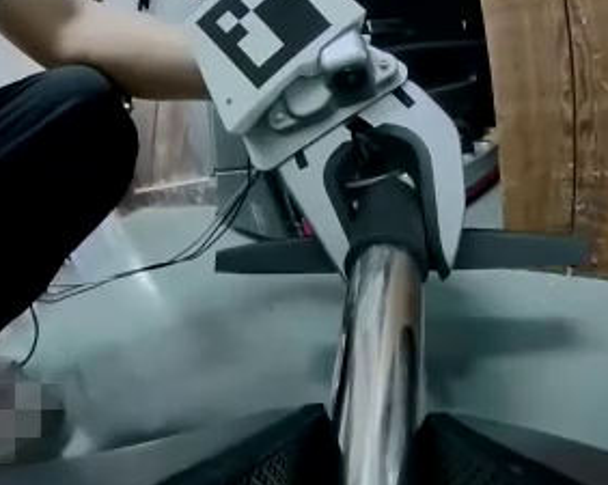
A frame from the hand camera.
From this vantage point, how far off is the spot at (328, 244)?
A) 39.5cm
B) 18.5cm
B
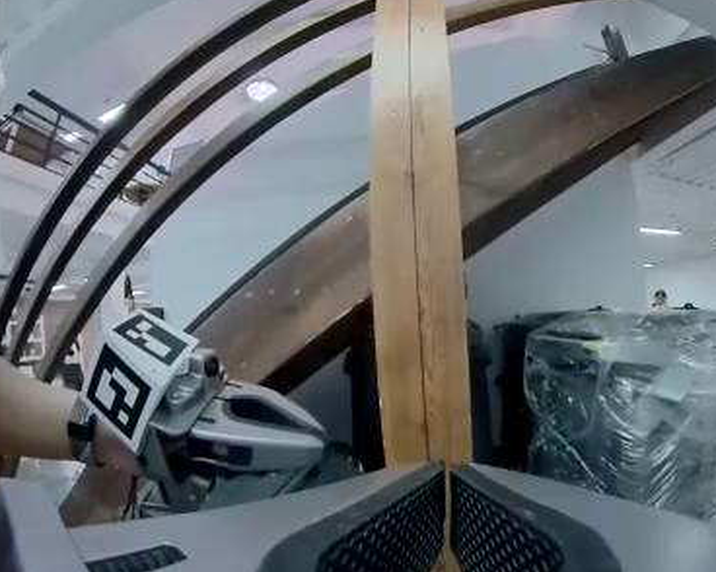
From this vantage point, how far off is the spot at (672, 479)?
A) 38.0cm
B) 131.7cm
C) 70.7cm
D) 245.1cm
A
